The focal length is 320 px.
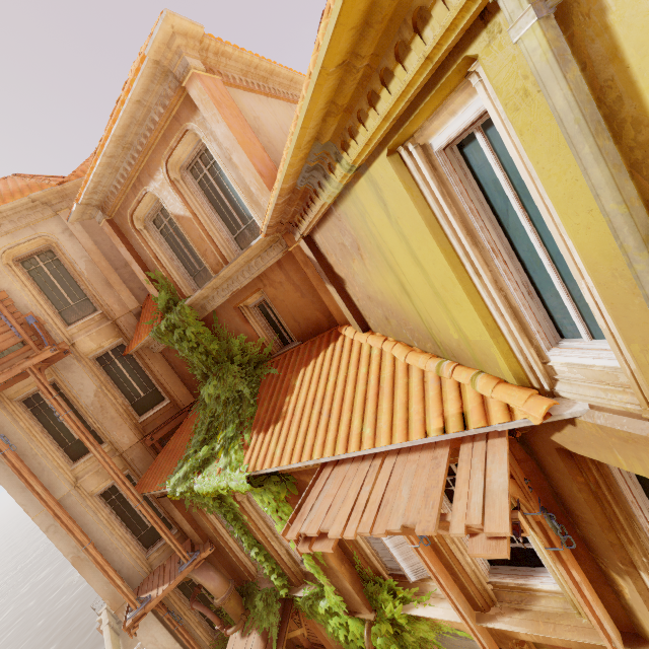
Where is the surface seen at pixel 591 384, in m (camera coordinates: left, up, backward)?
(-2.64, -0.60, -3.20)

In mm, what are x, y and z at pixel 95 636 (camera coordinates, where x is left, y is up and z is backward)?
(26954, -36756, -38250)

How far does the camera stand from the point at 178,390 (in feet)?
38.2

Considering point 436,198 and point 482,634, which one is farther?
point 482,634

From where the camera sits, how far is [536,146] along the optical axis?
7.00ft

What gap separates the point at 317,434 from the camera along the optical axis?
5.77 m

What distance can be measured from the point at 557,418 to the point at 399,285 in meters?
2.40

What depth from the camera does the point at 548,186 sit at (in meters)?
2.22

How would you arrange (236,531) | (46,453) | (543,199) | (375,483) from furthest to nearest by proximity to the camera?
(46,453)
(236,531)
(375,483)
(543,199)

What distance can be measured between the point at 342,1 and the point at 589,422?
399cm

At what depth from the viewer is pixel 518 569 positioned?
5828mm

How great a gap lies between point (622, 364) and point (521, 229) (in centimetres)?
142

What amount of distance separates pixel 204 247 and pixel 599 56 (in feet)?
26.8

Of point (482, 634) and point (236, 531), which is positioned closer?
point (482, 634)

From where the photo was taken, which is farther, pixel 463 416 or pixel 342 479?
pixel 342 479

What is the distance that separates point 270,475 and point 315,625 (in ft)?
21.0

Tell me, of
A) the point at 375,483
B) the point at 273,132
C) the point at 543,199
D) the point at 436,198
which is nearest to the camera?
the point at 543,199

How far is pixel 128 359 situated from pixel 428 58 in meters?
12.4

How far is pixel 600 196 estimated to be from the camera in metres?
1.67

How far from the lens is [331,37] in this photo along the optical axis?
217cm

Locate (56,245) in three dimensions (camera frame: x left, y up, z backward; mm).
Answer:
(8918, 2613, -10789)

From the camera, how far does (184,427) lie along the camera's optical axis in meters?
10.6

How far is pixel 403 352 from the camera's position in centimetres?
537
